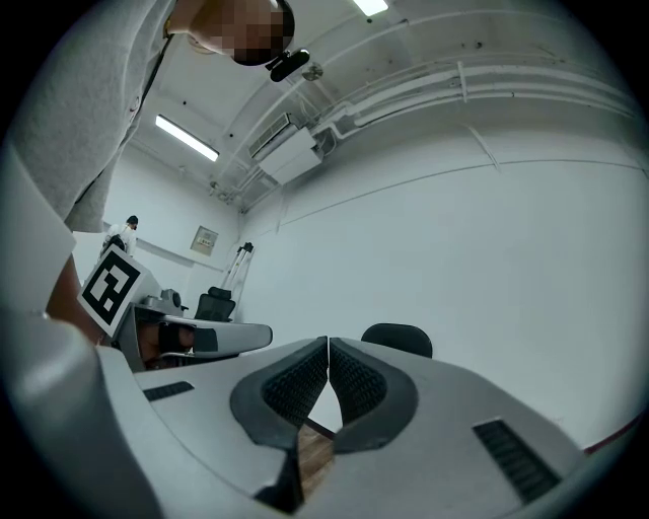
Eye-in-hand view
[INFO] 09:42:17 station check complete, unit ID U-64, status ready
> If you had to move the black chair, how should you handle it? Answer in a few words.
Hold the backrest and push gently
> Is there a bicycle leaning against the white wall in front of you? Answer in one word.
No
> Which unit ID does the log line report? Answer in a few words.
Unit ID U-64
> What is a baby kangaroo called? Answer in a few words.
A joey
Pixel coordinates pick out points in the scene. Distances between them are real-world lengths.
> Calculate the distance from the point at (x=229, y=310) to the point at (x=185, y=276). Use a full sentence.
From the point at (x=229, y=310) to the point at (x=185, y=276) it is 1.58 metres.
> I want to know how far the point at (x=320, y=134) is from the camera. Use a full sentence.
The depth of the point at (x=320, y=134) is 1.47 metres.
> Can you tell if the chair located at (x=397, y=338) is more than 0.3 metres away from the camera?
Yes.
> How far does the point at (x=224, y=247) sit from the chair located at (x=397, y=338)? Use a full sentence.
The actual distance between the chair located at (x=397, y=338) and the point at (x=224, y=247) is close to 3.42 metres.
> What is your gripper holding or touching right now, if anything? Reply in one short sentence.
My gripper isn't holding anything.
